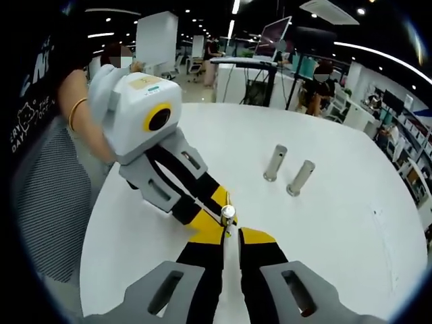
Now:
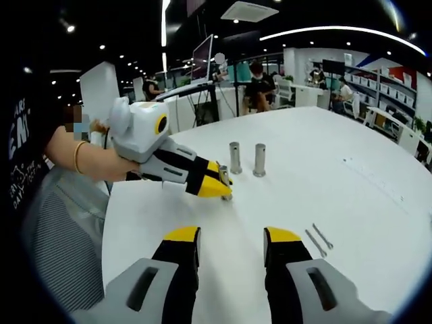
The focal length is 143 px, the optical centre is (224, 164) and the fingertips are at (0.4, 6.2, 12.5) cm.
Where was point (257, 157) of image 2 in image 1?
[300, 174]
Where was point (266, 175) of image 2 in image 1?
[298, 196]
